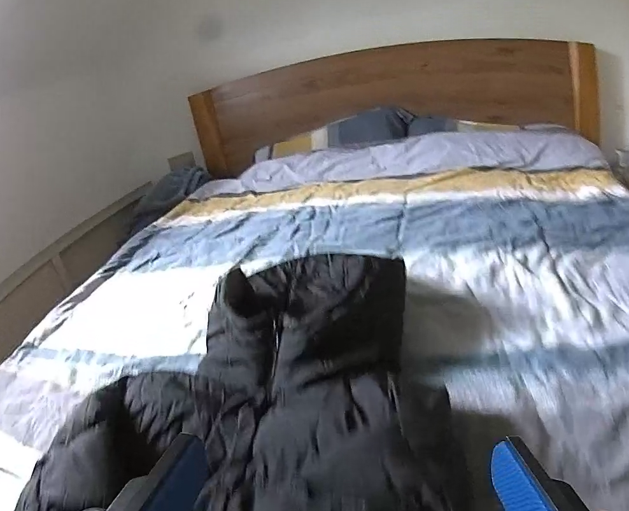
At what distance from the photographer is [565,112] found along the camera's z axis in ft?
4.46

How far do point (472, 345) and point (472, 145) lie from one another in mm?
999

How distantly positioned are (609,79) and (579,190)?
2.972 ft

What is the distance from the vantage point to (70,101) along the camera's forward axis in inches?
61.80

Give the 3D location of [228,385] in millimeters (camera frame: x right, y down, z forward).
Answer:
(-109, 158, 459)

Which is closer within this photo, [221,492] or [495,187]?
[221,492]

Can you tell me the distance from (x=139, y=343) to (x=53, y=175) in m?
1.33

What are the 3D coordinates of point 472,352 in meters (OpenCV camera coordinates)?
(0.203, 0.121, 0.467)

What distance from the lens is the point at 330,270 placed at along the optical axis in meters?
0.65

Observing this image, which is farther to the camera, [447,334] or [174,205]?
[174,205]

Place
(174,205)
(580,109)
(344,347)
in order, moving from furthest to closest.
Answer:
(174,205) → (580,109) → (344,347)

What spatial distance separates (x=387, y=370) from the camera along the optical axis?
1.455 feet

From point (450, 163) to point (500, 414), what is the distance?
3.423ft

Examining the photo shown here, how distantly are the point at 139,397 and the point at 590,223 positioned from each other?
95.6cm

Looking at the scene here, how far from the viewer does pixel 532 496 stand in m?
0.07

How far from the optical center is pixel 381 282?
0.49 metres

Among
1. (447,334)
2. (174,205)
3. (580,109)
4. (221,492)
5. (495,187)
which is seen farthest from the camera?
(174,205)

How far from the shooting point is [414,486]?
244 millimetres

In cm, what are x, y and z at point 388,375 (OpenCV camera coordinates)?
(7.8, 12.7, 39.9)

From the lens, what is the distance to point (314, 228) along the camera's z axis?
998 mm

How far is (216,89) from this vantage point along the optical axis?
1.77 metres

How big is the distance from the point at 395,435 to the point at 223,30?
1.94 meters

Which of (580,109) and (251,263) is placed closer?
(251,263)
